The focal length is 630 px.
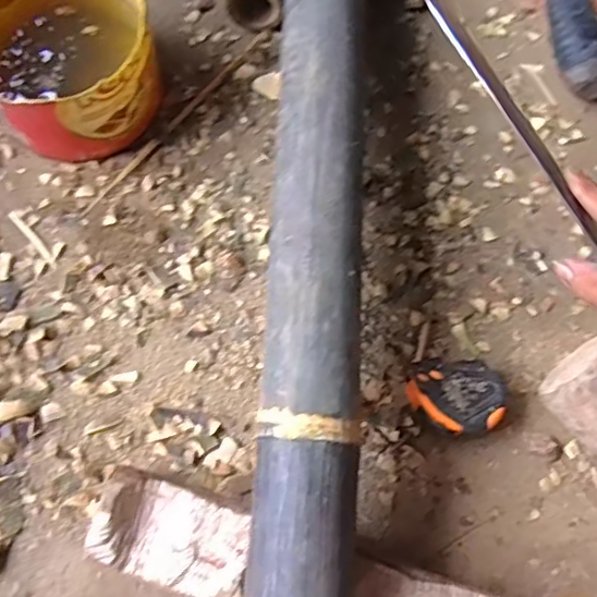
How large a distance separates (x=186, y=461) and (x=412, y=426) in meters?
0.177

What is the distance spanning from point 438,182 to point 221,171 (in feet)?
0.622

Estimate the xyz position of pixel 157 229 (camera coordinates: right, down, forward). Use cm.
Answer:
(-11.8, -5.8, 52.5)

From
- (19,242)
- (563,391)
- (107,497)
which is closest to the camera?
(107,497)

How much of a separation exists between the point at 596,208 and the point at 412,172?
7.36 inches

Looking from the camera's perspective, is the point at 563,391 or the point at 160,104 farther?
the point at 160,104

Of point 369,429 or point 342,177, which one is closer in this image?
point 342,177

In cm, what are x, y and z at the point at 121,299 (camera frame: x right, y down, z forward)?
(-14.3, 0.0, 50.6)

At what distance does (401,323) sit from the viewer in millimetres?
513

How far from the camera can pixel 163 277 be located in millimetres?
513

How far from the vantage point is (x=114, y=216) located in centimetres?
52.9

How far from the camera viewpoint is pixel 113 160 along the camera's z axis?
0.540m

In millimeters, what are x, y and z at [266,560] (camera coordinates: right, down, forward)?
(-19, 155, 366)

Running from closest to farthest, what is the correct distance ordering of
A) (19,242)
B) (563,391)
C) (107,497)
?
(107,497)
(563,391)
(19,242)

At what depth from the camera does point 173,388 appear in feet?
1.615

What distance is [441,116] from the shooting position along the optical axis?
567 millimetres

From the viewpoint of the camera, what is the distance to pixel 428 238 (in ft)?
1.750

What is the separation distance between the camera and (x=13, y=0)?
0.520 meters

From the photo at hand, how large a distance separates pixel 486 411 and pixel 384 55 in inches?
13.31

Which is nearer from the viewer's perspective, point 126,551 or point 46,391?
point 126,551

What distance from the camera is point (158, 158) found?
54.5 cm

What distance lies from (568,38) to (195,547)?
0.526 meters

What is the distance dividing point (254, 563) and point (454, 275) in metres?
0.284
